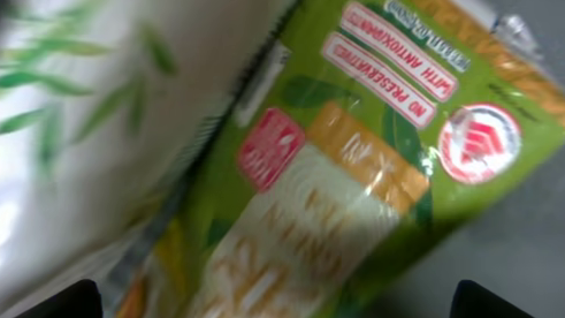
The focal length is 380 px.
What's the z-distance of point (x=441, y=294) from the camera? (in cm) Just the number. 12.8
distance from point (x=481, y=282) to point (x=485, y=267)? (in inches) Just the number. 0.2
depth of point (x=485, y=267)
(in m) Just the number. 0.123
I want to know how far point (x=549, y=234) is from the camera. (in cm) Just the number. 11.5
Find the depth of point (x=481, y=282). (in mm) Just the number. 124
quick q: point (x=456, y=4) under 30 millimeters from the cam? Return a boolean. False
